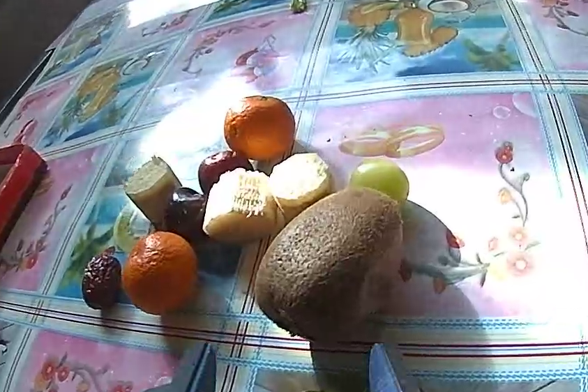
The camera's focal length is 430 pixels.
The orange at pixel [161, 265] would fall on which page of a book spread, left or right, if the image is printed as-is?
left

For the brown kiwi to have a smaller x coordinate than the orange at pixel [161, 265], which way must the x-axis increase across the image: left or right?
left

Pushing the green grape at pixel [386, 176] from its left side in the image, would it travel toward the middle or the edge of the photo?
the edge

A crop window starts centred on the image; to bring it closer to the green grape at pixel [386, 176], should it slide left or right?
right

